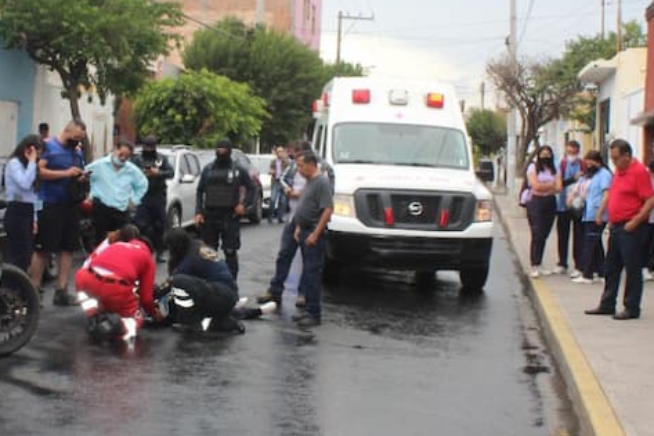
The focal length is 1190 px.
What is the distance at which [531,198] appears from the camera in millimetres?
16777

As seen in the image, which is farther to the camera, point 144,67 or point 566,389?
point 144,67

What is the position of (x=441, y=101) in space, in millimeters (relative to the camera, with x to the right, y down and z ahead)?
(1574, -1603, 16536)

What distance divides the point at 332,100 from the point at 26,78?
1505 cm

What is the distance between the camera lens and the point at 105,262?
10442 mm

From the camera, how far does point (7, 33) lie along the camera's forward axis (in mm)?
27267

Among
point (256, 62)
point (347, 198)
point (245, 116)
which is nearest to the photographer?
point (347, 198)

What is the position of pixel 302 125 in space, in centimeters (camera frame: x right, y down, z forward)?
(-99, -364, 4684)

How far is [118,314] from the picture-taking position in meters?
10.5

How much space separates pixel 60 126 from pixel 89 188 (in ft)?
61.8

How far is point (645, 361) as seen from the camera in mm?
9660

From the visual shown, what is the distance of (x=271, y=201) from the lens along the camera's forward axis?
27.3 metres

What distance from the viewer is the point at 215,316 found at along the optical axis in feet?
36.2

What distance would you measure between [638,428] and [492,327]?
5088 millimetres

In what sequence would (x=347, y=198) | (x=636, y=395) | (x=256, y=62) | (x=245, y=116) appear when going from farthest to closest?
(x=256, y=62) > (x=245, y=116) > (x=347, y=198) > (x=636, y=395)

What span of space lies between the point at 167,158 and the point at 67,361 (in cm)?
1071

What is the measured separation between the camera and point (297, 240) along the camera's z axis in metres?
12.4

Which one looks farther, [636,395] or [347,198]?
[347,198]

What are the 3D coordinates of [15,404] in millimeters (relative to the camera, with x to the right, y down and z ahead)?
(-2024, 1214, 7699)

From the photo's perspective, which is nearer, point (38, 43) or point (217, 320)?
point (217, 320)

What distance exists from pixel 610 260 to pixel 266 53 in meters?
32.9

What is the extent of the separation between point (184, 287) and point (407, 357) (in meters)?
2.16

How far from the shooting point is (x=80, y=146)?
43.7 feet
